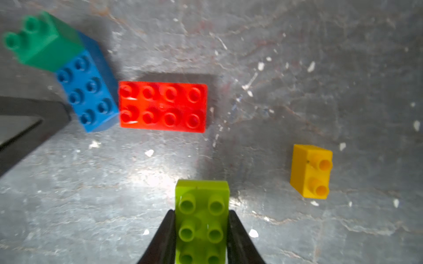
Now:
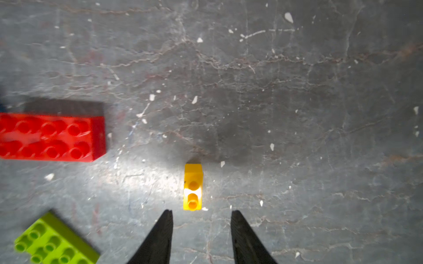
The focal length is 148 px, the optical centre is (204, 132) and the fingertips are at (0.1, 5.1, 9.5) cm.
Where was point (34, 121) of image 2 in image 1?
[155, 88]
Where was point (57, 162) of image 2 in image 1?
[161, 136]
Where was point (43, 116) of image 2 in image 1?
[163, 83]
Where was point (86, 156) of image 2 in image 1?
[200, 126]
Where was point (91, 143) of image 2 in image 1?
[204, 112]
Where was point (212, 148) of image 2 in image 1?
[330, 126]
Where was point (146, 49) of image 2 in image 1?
[258, 13]
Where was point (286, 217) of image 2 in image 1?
out of view
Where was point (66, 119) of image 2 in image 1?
[184, 85]
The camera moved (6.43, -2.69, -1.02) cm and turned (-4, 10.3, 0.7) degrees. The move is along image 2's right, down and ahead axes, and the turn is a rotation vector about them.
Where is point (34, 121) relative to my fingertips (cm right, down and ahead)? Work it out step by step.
In image 1: (155, 88)
Lens distortion: small
With the camera's turn undone = (155, 88) rotated by (4, -10.3, -0.7) degrees = (121, 73)
Disparity in x = 121 - 34 = 87 px
Pixels from centre = 121 - 204 = -83 px
Depth = (focal length · move right - pixels from centre · move ahead) / disparity = (148 · 6.43 - (-83) · (-1.02)) / 87 = (951.64 - 84.66) / 87 = 866.98 / 87 = 10.0 cm
Right of the camera = (x - centre x) · depth / focal length = (34 - 204) · 10.0 / 148 = -11.5 cm
Down from the camera = (y - centre y) · depth / focal length = (121 - 132) · 10.0 / 148 = -0.7 cm
Offset = (right, down, depth) - fingertips = (-11.5, -0.7, 10.0) - (0.1, 5.1, 9.5) = (-11.6, -5.8, 0.5) cm
Is that point where the fingertips would close? no
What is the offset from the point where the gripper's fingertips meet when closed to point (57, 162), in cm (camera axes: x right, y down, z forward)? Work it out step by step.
In image 1: (161, 136)
Lens distortion: small
With the camera's turn undone = (161, 136) rotated by (4, -10.3, -0.7) degrees = (130, 126)
Disparity in x = 130 - 57 = 73 px
Pixels from centre = 130 - 204 = -74 px
Depth = (focal length · move right - pixels from centre · move ahead) / disparity = (148 · 6.43 - (-74) · (-1.02)) / 73 = (951.64 - 75.48) / 73 = 876.16 / 73 = 12.0 cm
Right of the camera = (x - centre x) · depth / focal length = (57 - 204) · 12.0 / 148 = -11.9 cm
Down from the camera = (y - centre y) · depth / focal length = (162 - 132) · 12.0 / 148 = 2.4 cm
Offset = (right, down, depth) - fingertips = (-11.9, 2.4, 12.0) - (0.1, 5.1, 9.5) = (-12.0, -2.7, 2.5) cm
Is that point where the fingertips would close? no
